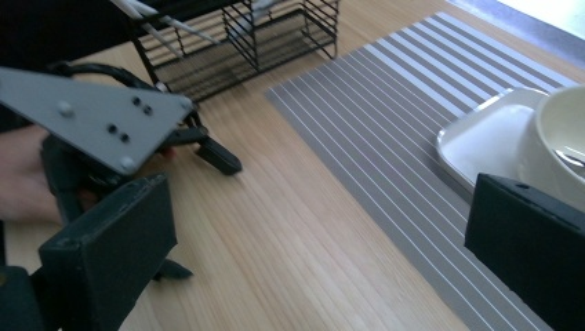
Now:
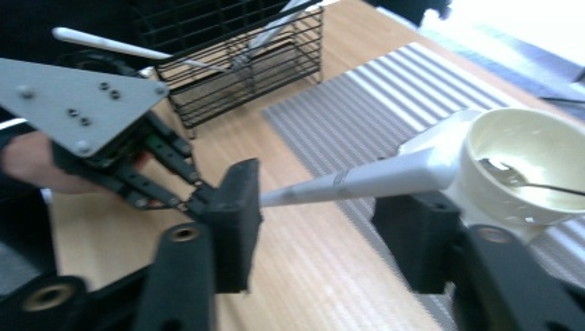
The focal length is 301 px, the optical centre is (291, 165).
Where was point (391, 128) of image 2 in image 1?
[422, 113]
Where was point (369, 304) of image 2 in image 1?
out of view
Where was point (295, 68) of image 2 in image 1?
[305, 39]
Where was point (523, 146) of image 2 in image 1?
out of view
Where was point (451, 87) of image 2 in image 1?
[490, 64]
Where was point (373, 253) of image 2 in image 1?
[412, 270]
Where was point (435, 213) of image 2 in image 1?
on the gripper
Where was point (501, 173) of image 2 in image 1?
[571, 168]
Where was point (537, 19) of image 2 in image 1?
out of view
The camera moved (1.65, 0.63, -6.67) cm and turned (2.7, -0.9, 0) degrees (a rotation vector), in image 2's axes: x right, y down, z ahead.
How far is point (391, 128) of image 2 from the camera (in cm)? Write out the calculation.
In image 1: (422, 113)
Lens distortion: small
With the camera's turn undone = (422, 113) rotated by (-2.7, 0.9, 0) degrees = (427, 127)
Shift in x = 427 - 391 = 36 px
Pixels from centre = 427 - 291 = 136 px
Depth = (focal length * move right - pixels from centre * move ahead) / shift = (301 * 1.65 - 136 * (-6.67)) / 36 = (496.65 - (-907.12)) / 36 = 1403.77 / 36 = 39.0 cm
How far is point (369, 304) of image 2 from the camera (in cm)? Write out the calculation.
In image 1: out of view, so can't triangulate
Estimated depth ~ 26.0 cm
